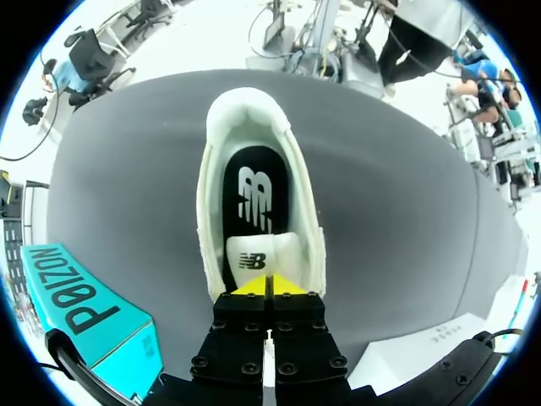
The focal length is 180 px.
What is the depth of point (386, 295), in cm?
18.6
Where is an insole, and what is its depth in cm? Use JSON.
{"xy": [256, 181], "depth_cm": 15.2}
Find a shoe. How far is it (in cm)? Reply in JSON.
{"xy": [258, 226], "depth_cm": 15.6}
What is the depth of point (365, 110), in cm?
20.3
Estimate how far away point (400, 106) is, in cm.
97.4
